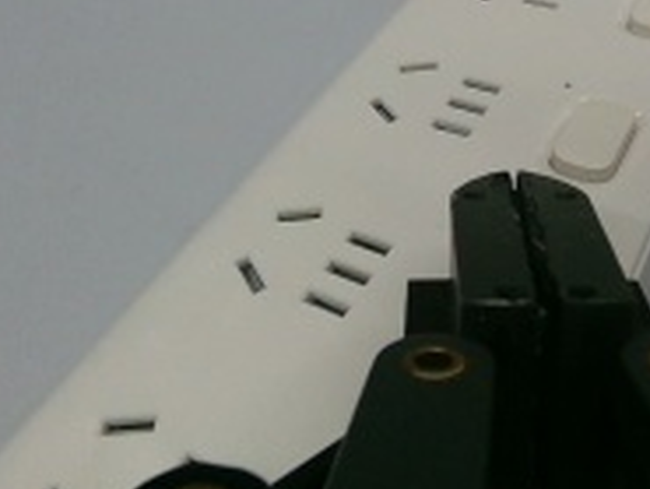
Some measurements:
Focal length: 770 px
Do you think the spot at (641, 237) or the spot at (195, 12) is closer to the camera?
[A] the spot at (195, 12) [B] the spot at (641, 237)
B
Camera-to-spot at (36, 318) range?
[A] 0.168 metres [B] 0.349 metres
A
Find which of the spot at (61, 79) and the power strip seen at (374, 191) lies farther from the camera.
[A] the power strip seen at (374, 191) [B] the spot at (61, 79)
B
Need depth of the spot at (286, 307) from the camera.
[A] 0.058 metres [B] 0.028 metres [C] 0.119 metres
C
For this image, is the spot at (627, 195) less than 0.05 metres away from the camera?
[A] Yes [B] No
B
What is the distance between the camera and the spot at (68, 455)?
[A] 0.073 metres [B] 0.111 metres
B
